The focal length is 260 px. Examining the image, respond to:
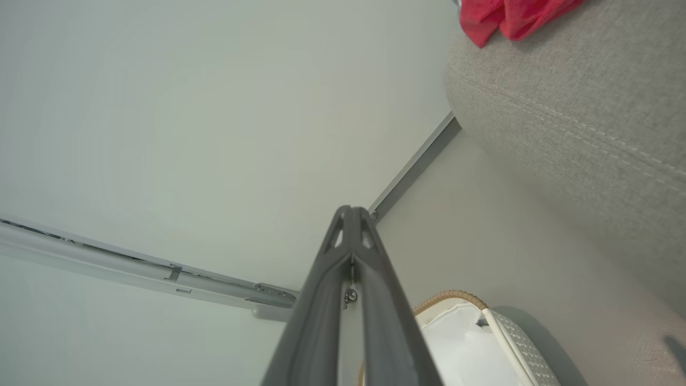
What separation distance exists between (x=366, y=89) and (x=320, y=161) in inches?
8.17

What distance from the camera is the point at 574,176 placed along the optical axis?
0.597ft

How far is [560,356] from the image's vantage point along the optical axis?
1.184ft

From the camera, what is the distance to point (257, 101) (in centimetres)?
56.7

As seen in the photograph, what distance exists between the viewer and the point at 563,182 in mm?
197

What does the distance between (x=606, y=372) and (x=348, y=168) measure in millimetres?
585

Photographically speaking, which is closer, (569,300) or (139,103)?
(569,300)

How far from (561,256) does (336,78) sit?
0.529m

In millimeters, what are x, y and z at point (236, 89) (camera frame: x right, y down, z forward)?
(-222, -216, 545)

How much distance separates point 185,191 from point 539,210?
2.538 feet

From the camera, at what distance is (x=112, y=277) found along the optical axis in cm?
61.1

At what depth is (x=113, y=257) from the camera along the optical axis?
0.671 m

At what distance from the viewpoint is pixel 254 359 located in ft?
2.210

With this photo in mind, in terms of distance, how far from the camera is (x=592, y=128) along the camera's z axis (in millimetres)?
158

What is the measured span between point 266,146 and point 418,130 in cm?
38.0

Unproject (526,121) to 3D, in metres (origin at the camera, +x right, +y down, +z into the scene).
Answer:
(0.150, -0.058, 0.211)

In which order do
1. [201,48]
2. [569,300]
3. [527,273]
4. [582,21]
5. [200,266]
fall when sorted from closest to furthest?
[582,21] → [569,300] → [527,273] → [201,48] → [200,266]

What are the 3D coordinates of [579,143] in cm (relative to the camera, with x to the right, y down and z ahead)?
(15.7, -3.3, 16.9)

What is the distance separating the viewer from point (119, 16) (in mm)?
432

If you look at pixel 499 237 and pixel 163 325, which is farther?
pixel 163 325

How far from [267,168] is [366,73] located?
325mm

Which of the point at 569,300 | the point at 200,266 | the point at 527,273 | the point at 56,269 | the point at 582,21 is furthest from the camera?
the point at 200,266

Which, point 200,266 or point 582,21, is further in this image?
point 200,266
